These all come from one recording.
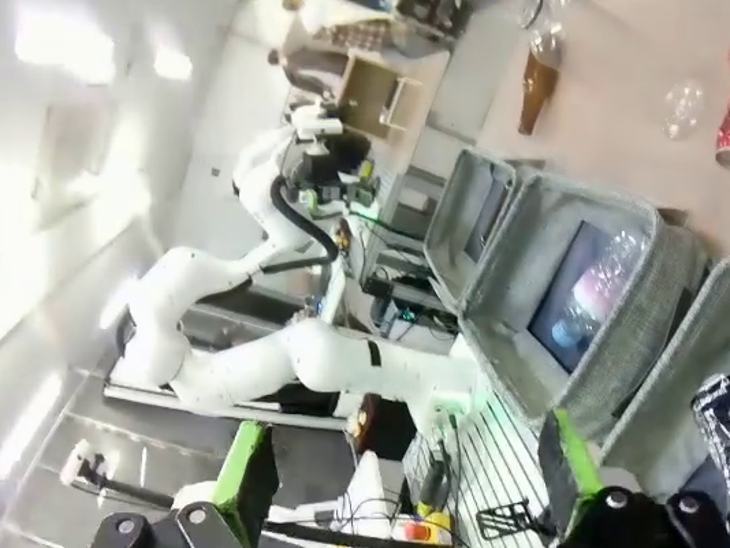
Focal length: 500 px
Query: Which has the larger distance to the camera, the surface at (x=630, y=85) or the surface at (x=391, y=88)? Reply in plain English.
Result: the surface at (x=391, y=88)
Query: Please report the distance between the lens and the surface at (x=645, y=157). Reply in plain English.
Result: Roughly 0.51 meters from the viewpoint.
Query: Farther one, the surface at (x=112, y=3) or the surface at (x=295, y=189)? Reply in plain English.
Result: The surface at (x=112, y=3), it's more distant.
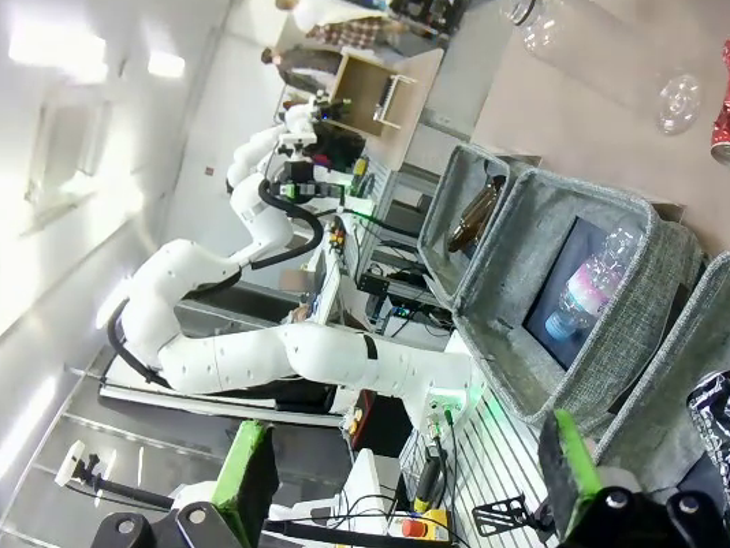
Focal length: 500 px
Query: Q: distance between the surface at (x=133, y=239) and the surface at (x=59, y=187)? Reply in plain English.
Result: ~1.44 meters
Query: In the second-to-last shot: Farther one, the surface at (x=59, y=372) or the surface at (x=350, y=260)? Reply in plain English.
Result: Looks like the surface at (x=59, y=372).
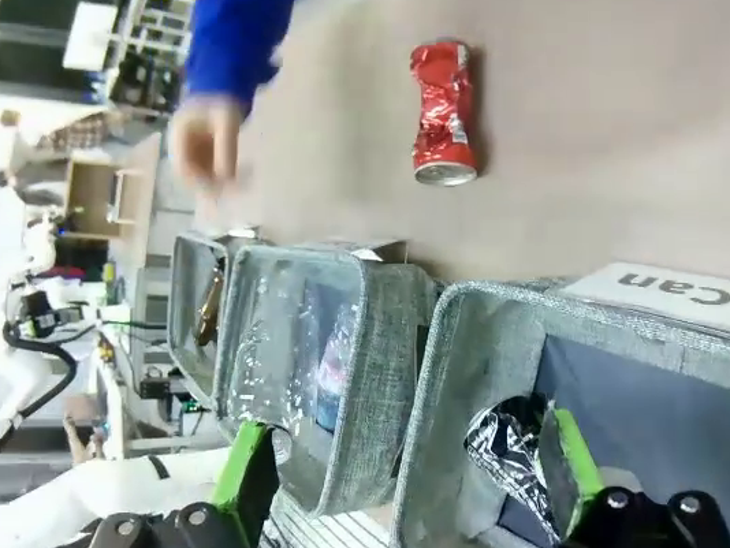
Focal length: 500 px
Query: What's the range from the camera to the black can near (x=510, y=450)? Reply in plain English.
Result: I'd say 0.29 meters.
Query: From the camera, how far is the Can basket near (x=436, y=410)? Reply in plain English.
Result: Roughly 0.33 meters.
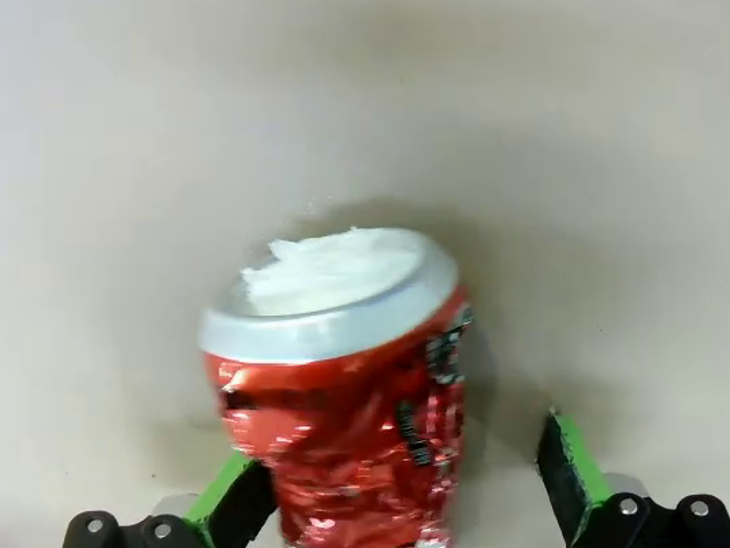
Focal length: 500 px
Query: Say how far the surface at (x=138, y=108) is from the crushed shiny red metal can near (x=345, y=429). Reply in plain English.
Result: roughly 0.09 meters
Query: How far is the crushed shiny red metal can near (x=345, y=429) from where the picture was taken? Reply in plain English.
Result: Approximately 0.09 meters.
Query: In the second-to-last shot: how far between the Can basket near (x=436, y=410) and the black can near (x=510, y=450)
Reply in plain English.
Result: The distance is about 0.06 meters.
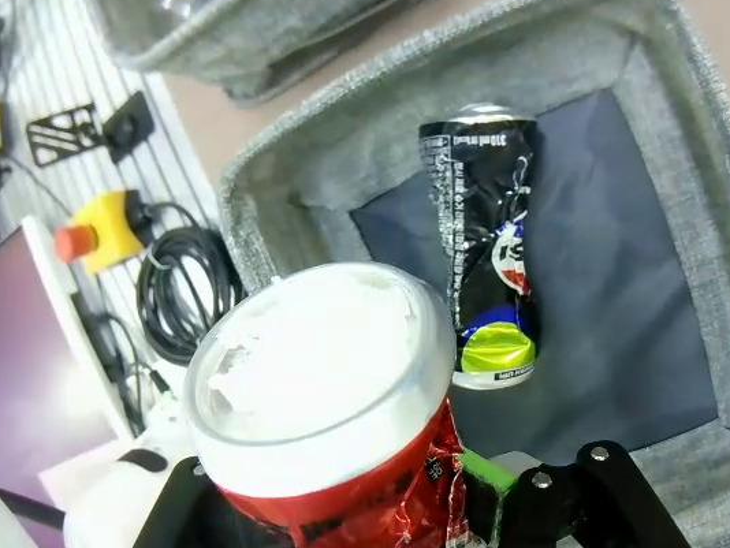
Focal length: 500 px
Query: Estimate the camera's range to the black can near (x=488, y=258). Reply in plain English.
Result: 0.22 meters or so.
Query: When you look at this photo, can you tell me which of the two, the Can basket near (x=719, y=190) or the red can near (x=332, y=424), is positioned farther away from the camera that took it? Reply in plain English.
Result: That's the Can basket.
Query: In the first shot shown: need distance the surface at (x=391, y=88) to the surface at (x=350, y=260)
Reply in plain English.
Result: Estimated: 0.92 meters.
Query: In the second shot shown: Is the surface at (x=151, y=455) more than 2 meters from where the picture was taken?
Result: Yes
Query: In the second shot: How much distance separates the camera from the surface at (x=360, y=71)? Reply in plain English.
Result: The surface at (x=360, y=71) sits about 2.48 meters away.
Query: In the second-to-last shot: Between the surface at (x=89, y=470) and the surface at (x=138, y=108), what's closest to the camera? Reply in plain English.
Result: The surface at (x=138, y=108), it seems.
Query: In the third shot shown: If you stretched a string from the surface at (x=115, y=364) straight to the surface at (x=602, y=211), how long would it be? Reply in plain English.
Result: Looks like 2.46 meters.
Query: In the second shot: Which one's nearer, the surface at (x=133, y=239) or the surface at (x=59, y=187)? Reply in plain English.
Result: The surface at (x=59, y=187) is closer.
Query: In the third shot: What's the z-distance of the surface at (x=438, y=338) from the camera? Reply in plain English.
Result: Roughly 0.31 meters.
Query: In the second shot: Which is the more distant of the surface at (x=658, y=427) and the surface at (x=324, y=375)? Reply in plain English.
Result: The surface at (x=324, y=375), by depth.
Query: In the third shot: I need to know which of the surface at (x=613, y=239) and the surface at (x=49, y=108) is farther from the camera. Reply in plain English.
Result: The surface at (x=49, y=108) is deeper.
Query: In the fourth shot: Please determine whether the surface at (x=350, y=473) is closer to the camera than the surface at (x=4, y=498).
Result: Yes
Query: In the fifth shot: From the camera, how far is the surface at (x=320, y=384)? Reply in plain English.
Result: Its depth is about 0.09 meters.
